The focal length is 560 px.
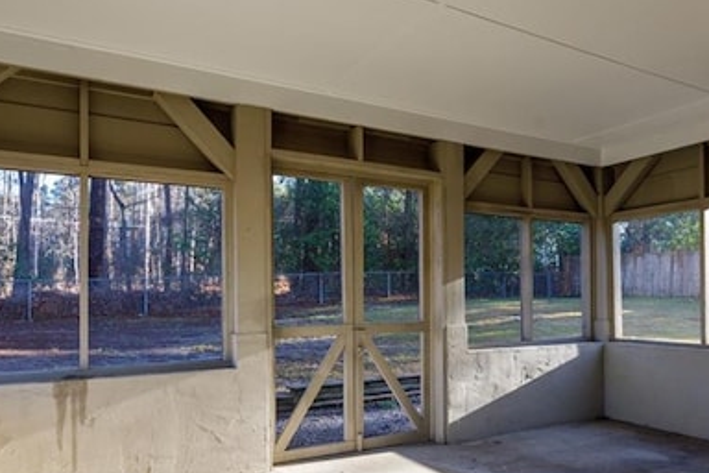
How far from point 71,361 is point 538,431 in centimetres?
445

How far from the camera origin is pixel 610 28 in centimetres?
356

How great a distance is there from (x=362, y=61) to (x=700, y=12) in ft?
6.72

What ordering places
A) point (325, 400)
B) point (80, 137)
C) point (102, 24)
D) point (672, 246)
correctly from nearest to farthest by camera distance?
point (102, 24), point (80, 137), point (325, 400), point (672, 246)

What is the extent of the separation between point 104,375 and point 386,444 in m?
2.58

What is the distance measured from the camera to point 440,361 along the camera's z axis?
5.35 m

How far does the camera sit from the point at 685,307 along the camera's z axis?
576cm

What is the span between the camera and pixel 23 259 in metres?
3.92

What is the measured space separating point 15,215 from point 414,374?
3.62 meters

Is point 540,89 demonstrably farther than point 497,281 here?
No

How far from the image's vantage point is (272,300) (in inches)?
182

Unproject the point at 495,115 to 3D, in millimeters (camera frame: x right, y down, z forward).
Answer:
(1269, -1060, 5160)

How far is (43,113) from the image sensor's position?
4.06 meters

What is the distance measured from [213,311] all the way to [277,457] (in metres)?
1.36

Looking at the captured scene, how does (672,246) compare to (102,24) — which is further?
(672,246)

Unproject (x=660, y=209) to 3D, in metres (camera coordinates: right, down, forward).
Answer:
(3.30, -0.27, 6.08)

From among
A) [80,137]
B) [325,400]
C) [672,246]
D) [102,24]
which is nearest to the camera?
[102,24]

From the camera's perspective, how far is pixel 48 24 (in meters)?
3.49

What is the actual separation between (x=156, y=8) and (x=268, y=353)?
2543 millimetres

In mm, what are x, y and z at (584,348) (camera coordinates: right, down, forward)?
(2619, 1285, 6258)

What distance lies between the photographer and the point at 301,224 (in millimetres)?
4968

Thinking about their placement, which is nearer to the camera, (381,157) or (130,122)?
(130,122)

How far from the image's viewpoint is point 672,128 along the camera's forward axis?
18.1 feet
